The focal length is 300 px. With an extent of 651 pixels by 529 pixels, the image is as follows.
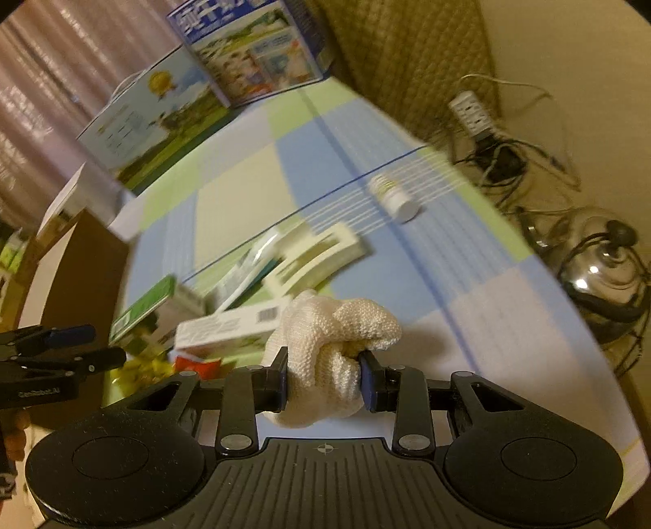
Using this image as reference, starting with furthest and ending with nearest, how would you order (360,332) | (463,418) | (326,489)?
(360,332) > (463,418) > (326,489)

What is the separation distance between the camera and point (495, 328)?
7.43 inches

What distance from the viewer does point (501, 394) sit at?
7.1 cm

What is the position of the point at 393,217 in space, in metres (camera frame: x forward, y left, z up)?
(0.255, -0.058, 0.055)

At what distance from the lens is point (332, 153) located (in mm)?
348

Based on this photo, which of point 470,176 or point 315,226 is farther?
point 470,176

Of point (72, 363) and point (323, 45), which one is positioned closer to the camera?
point (72, 363)

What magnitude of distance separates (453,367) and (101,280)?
1.519 ft

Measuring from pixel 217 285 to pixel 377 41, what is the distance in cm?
57.9

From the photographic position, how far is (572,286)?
0.311 m

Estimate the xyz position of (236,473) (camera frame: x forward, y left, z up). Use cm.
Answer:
(4.7, 1.7, -3.6)

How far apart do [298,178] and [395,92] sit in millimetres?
430

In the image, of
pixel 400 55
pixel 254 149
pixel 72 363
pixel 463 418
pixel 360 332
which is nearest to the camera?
pixel 463 418

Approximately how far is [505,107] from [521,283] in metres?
0.749

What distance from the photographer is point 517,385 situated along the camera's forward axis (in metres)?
0.164

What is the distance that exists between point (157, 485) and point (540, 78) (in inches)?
32.52

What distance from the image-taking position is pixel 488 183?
23.10 inches

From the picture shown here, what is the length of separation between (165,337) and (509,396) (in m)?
0.302

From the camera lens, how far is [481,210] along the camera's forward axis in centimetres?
23.7

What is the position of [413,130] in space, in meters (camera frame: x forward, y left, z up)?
(0.676, -0.220, 0.376)

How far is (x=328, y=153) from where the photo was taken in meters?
0.352

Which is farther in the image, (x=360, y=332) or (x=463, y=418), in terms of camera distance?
(x=360, y=332)

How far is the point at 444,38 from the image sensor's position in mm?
499
